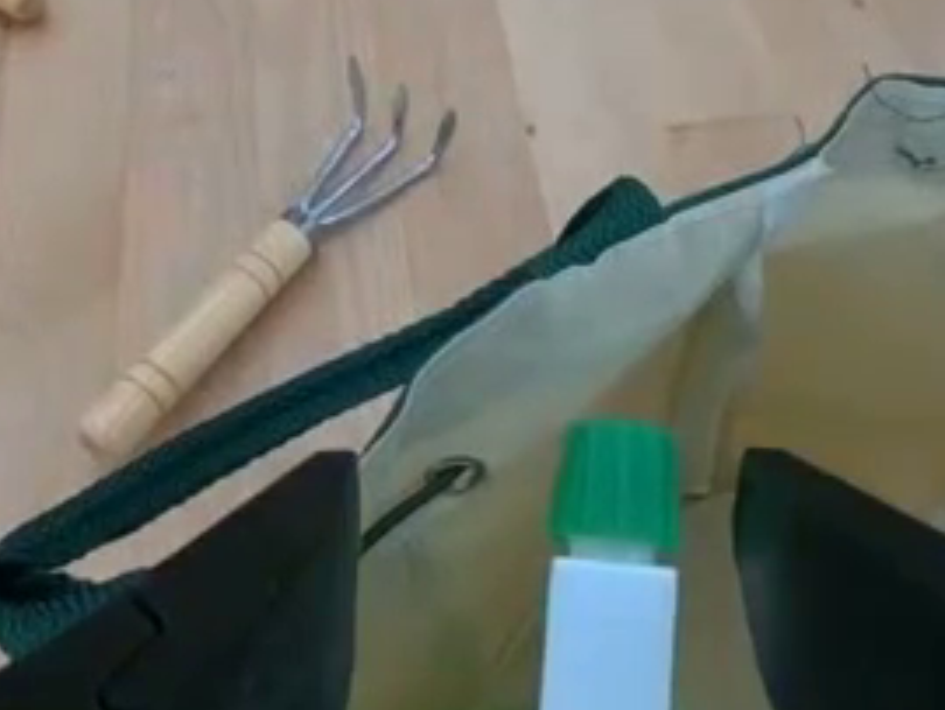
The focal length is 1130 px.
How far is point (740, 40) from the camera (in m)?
0.417
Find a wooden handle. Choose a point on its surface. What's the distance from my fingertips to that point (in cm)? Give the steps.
Where the fingertips would meet: pixel (539, 491), depth ~ 10.9 cm
Wooden handle: pixel (159, 379), depth ~ 32.5 cm
Ahead = object depth - fingertip depth = 32.5 - 10.9 = 21.6 cm
Right of the fingertips ~ -8.8 cm
Down from the fingertips ~ 0.5 cm
Straight-line distance = sqrt(ahead**2 + right**2 + down**2) = sqrt(21.6**2 + (-8.8)**2 + 0.5**2) = 23.3 cm
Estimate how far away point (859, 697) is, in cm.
8.1
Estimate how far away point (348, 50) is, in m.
0.426
